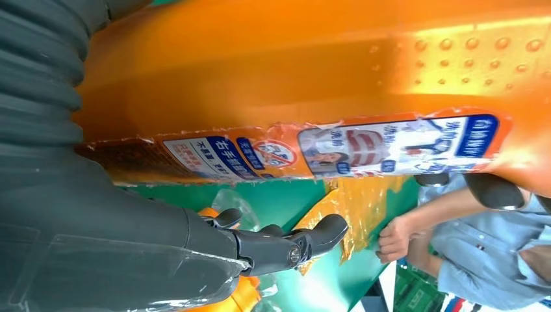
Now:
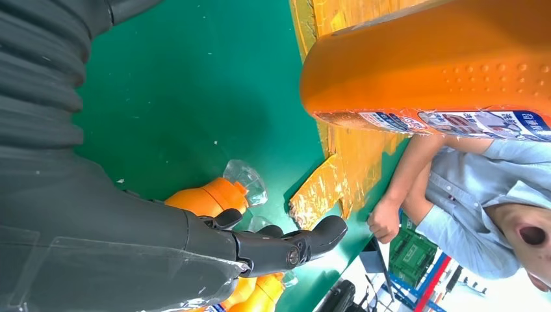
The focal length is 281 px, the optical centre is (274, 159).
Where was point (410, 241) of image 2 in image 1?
[416, 285]
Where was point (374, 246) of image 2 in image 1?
[377, 290]
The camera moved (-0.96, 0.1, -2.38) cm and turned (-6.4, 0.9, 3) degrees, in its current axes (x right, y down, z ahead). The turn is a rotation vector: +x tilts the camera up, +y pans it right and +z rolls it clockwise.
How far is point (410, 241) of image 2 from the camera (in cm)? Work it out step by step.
Match in image 1: (416, 285)
Lens distortion: small
With the camera's turn undone = (416, 285) rotated by (6.4, -0.9, -3) degrees = (410, 241)
Disparity in x = 410 - 410 = 0 px, too small to triangulate
Depth: about 249.4 cm
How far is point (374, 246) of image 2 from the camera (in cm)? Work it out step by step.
Match in image 1: (377, 290)
Lens distortion: small
With the camera's turn undone = (377, 290) rotated by (6.4, -0.9, -3) degrees = (373, 248)
Disparity in y = 248 - 246 = 2 px, too small to triangulate
Depth: about 81.9 cm
